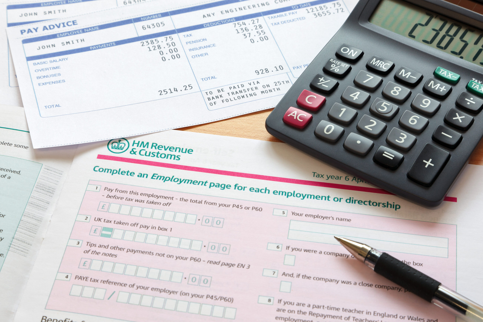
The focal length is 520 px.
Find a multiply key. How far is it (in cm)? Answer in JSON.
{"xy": [458, 119], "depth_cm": 28.0}
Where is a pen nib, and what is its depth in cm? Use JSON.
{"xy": [355, 248], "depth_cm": 25.9}
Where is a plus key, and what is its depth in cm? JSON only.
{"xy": [428, 165], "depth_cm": 26.9}
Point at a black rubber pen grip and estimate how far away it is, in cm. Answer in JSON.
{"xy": [406, 276], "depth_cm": 24.9}
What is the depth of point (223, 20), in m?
0.354
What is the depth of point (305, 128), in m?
0.291
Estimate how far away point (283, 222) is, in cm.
27.5
